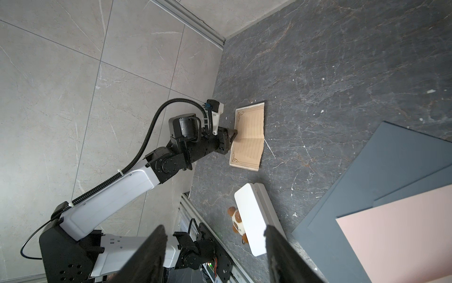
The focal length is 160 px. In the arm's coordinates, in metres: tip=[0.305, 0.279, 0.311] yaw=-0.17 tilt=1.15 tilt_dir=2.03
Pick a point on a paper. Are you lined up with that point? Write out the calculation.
Paper: pixel (247, 149)
Going straight down, the gripper lands at: (218, 232)
Offset right in the image ≈ -0.232 m (as if seen from straight overhead; perspective puts the point's pixel right of the landing spot)
Offset up in the image ≈ 0.170 m
Image right, in the arm's axes = (cos(yaw), sin(yaw)) = (cos(-0.17), sin(-0.17)) = (0.986, -0.169)
Image up, in the arm's axes = (-sin(yaw), cos(yaw)) = (0.169, 0.986)
Move = offset right × image right + offset up × image up = -0.232 × (0.986, -0.169) + 0.170 × (0.169, 0.986) = (-0.200, 0.207) m
Goal = tip + move = (0.305, 0.279) + (-0.200, 0.207) = (0.105, 0.486) m
Length of the move = √((-0.200)² + 0.207²) = 0.288 m
Lined up (within 0.02 m)? 0.288 ≥ 0.02, so no
